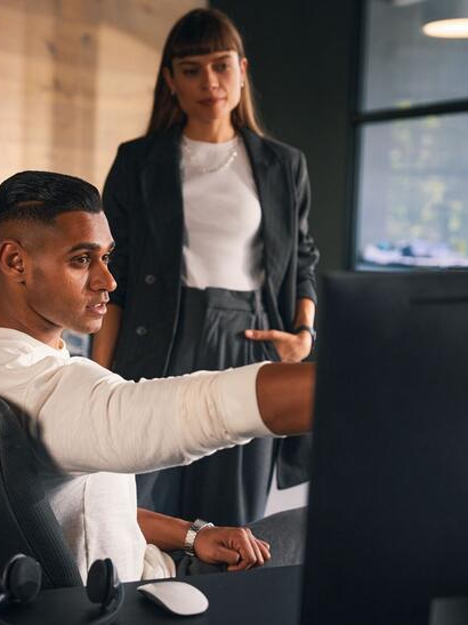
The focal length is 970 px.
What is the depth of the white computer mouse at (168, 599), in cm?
92.0
